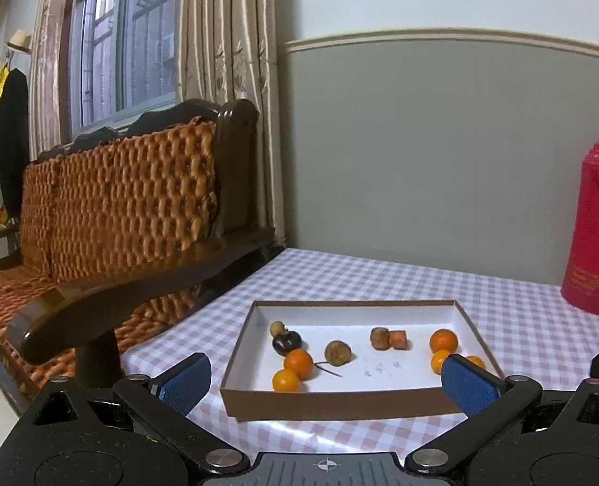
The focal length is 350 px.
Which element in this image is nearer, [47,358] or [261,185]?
[47,358]

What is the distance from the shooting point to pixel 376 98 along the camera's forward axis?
772mm

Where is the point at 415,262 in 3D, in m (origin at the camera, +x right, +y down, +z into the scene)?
(0.283, 0.046, 0.827)

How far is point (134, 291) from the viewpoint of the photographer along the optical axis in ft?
1.748

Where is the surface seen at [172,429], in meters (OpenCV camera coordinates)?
(-0.030, 0.042, 0.068)

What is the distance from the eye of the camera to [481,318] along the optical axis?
0.544 meters

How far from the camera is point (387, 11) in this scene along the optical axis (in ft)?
2.325

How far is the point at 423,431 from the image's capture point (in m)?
0.327

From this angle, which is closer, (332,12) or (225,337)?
(225,337)

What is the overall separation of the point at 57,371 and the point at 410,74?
1.006 meters

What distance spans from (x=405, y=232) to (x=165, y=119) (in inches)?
29.40

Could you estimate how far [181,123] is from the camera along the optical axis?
35.54 inches

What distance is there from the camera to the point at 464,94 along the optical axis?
667 mm

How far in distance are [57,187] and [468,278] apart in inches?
62.77

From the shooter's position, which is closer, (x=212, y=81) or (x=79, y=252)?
(x=212, y=81)

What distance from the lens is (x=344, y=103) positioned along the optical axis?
814mm

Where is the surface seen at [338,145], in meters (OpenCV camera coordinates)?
(0.094, -0.246, 0.850)

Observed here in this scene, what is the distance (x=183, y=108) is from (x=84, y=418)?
0.991 metres

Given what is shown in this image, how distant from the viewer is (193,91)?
36.15 inches

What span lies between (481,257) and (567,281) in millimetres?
218

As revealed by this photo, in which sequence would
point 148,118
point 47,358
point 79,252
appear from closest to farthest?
point 47,358 < point 148,118 < point 79,252

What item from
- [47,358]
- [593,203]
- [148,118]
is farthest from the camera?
[148,118]

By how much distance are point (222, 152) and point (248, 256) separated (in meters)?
0.263
